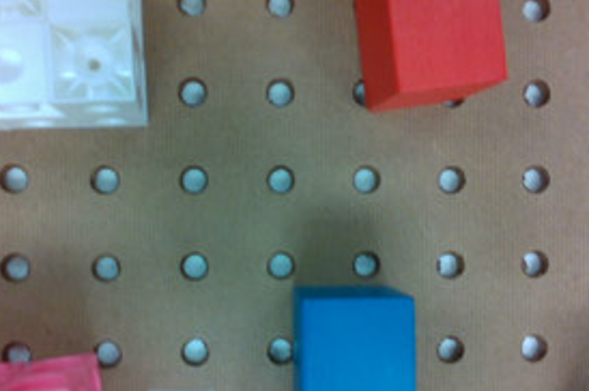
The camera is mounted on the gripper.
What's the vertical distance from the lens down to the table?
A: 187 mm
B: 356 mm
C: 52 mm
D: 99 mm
A
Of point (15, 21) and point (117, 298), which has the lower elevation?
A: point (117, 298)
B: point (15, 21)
A
